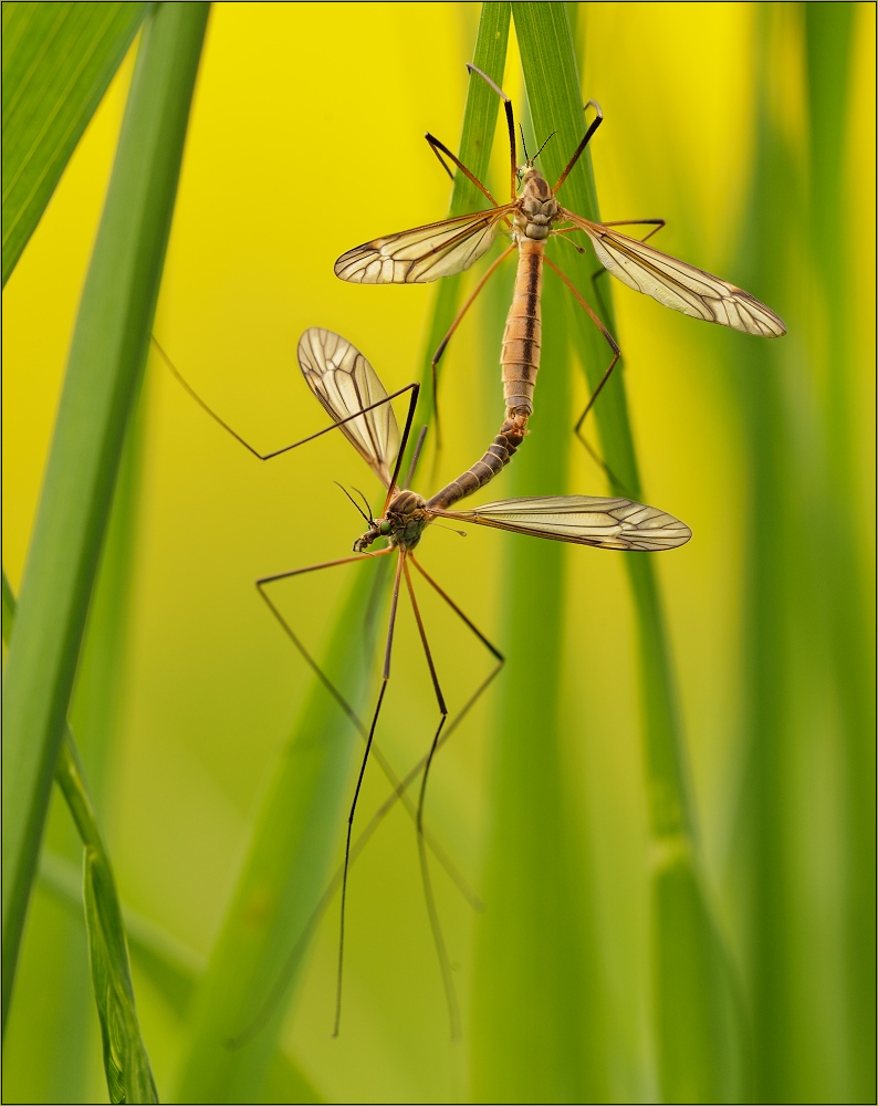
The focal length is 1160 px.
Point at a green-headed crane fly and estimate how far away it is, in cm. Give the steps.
Position in the image: (531, 244)
Edge pixels: (342, 254), (783, 324)
Size in the image = sqrt((783 - 342)^2 + (324 - 254)^2) = 447 px
True size ≈ 2.9 cm
Distance = focal length * true size / size in the image = 1160 * 2.9 / 447 = 7.5 cm
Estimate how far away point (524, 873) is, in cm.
7.3
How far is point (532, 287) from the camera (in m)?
0.074
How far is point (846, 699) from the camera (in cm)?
7.8
